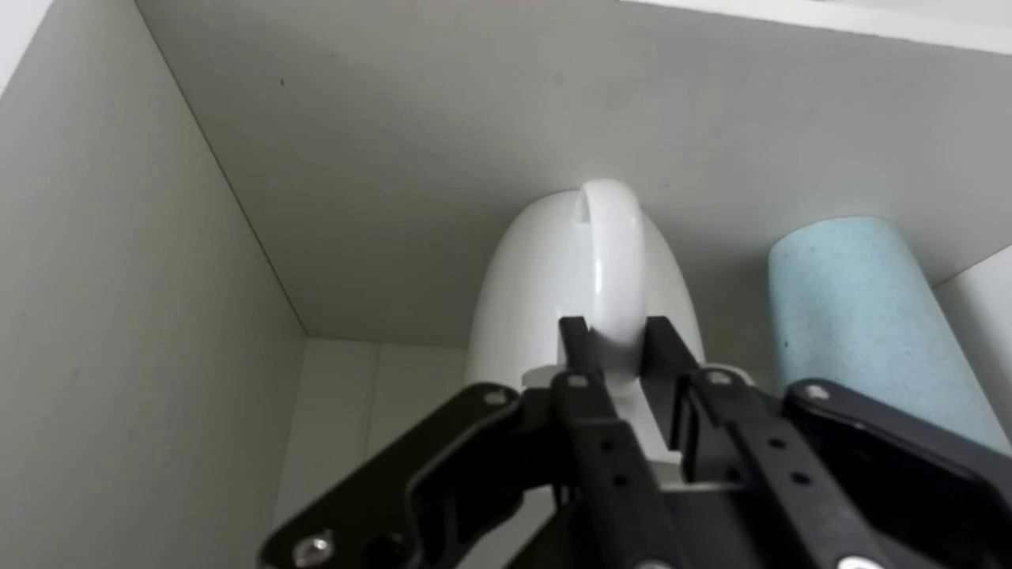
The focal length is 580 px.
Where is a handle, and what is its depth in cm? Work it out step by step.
Pixel: (609, 206)
Edges: (606, 179), (627, 381)
Apparent span = sqrt((627 - 606)**2 + (381 - 179)**2) = 203 px
Physical span ~ 6.5 cm
Depth = focal length * physical span / apparent span = 580 * 6.5 / 203 = 18.6 cm
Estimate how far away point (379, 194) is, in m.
0.242
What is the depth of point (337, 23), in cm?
16.8
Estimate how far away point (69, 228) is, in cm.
14.2
